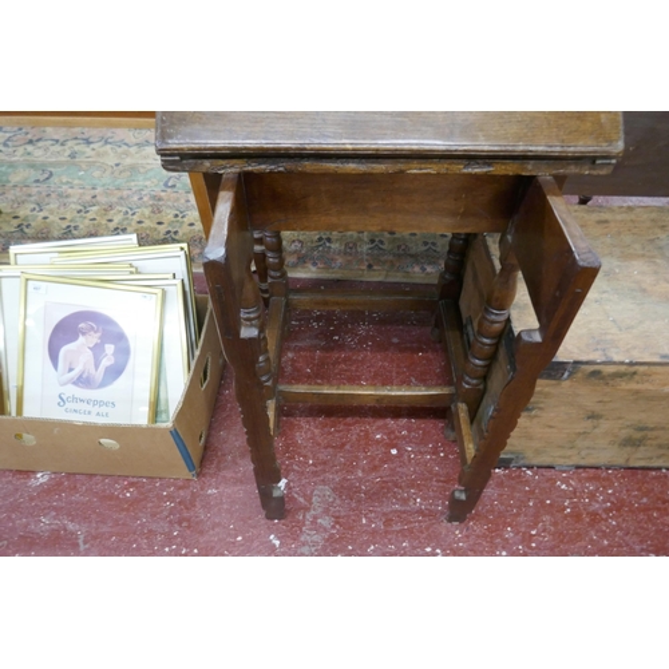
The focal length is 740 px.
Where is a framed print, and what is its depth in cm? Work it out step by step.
Pixel: (88, 351)
Edge pixels: (22, 274), (154, 419)
Size in the image = sqrt((154 - 22)**2 + (419 - 274)**2) = 196 px
Actual size ~ 45.0 cm
Depth = focal length * actual size / size in the image = 740 * 45.0 / 196 = 169.9 cm
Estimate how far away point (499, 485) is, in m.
1.705
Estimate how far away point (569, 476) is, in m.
1.711
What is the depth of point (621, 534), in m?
1.623
